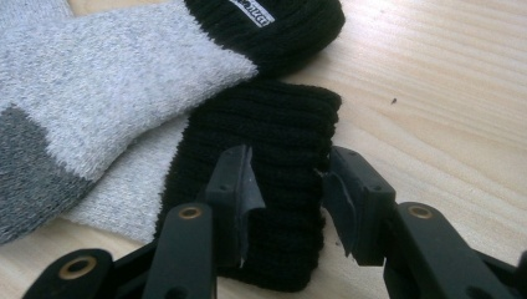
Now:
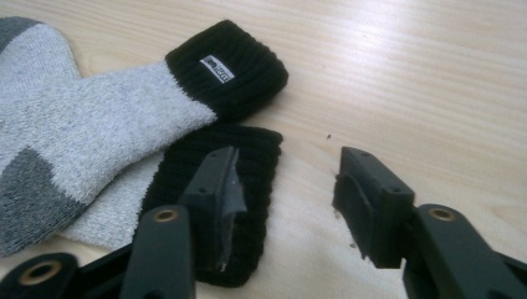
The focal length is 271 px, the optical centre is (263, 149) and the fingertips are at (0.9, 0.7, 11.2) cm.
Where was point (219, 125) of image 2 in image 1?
[260, 81]
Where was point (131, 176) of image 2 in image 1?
[148, 145]
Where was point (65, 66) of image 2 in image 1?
[54, 3]
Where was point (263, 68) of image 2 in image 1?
[316, 8]
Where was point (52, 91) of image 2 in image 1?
[39, 32]
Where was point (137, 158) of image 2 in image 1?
[156, 123]
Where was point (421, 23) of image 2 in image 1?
out of view
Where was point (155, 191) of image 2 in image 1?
[182, 166]
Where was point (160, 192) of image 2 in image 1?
[188, 168]
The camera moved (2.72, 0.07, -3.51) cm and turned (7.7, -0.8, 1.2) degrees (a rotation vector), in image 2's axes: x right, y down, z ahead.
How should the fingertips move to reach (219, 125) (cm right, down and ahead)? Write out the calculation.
Match in image 1: (260, 81)
Lens distortion: small
Corrected for the turn = (260, 81) rotated by (-7.7, 0.8, -1.2) degrees = (263, 119)
Disparity in x = 263 - 219 = 44 px
Pixels from centre = 263 - 263 = 0 px
Depth = (focal length × move right - pixels from centre × move ahead) / disparity = (271 × 2.72 - 0 × (-3.51)) / 44 = (737.12 - 0) / 44 = 737.12 / 44 = 16.8 cm
Right of the camera = (x - centre x) × depth / focal length = (219 - 263) × 16.8 / 271 = -2.7 cm
Down from the camera = (y - centre y) × depth / focal length = (125 - 149) × 16.8 / 271 = -1.5 cm
Offset = (right, down, depth) - fingertips = (-2.7, -1.5, 16.8) - (0.9, 0.7, 11.2) = (-3.6, -2.2, 5.6) cm
Between the fingers? no
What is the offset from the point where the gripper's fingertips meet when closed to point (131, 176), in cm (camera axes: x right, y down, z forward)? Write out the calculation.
Match in image 1: (148, 145)
Lens distortion: small
Corrected for the turn = (148, 145) rotated by (-7.7, 0.8, -1.2) degrees = (152, 184)
Disparity in x = 152 - 131 = 21 px
Pixels from centre = 152 - 263 = -111 px
Depth = (focal length × move right - pixels from centre × move ahead) / disparity = (271 × 2.72 - (-111) × (-3.51)) / 21 = (737.12 - 389.61) / 21 = 347.51 / 21 = 16.5 cm
Right of the camera = (x - centre x) × depth / focal length = (131 - 263) × 16.5 / 271 = -8.0 cm
Down from the camera = (y - centre y) × depth / focal length = (176 - 149) × 16.5 / 271 = 1.6 cm
Offset = (right, down, depth) - fingertips = (-8.0, 1.6, 16.5) - (0.9, 0.7, 11.2) = (-8.9, 0.9, 5.3) cm
Between the fingers? no
